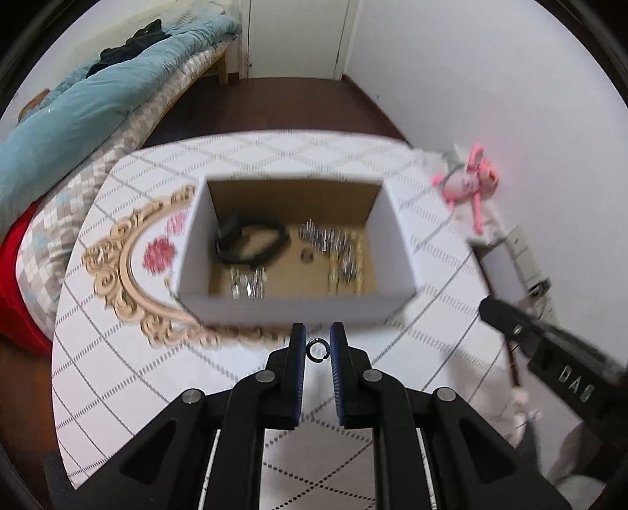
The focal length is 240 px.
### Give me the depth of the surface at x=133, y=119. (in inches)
That's 14.9 in.

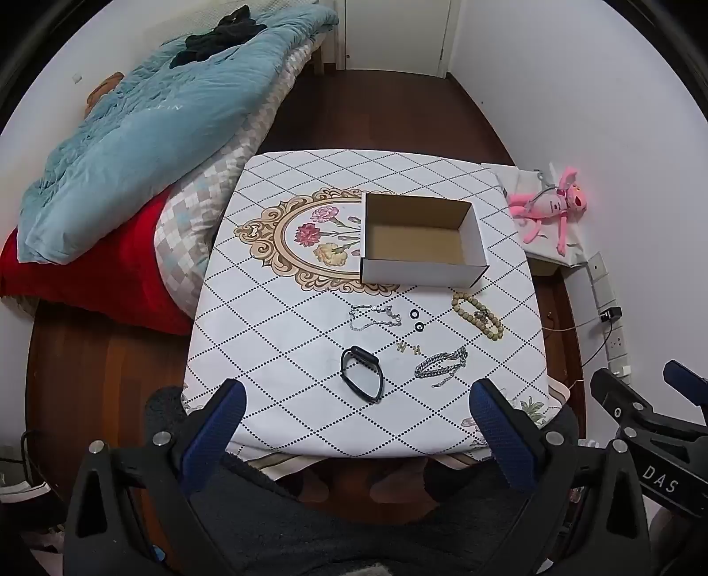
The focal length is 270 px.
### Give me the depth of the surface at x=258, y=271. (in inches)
That's 16.1 in.

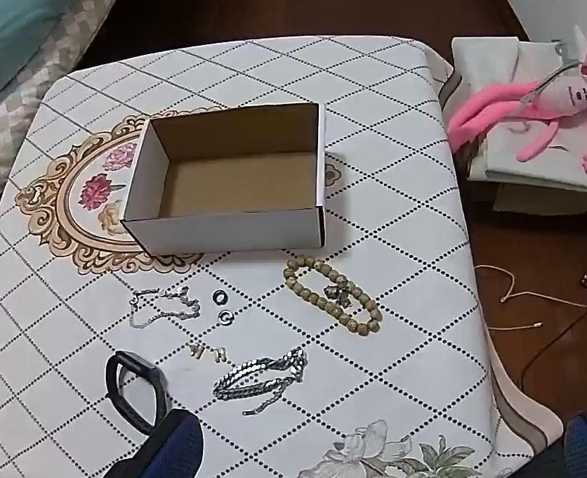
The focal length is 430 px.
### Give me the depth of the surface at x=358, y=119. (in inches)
That's 18.8 in.

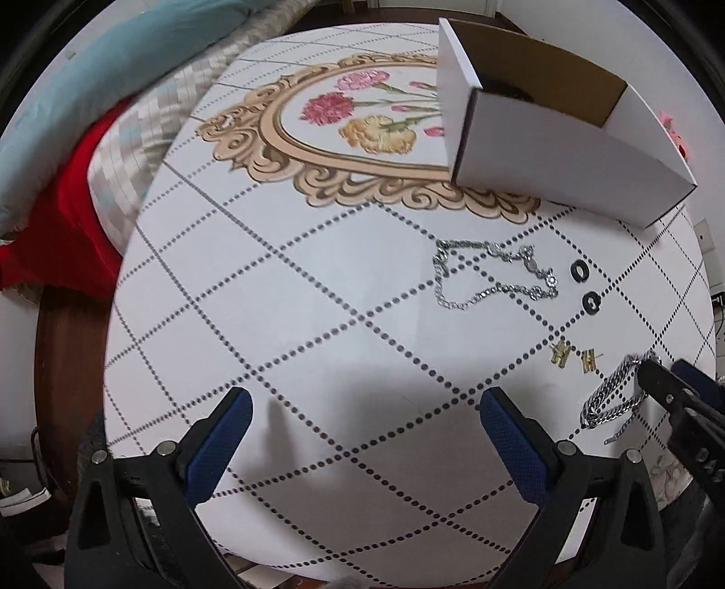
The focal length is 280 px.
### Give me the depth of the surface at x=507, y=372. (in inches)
That's 4.8 in.

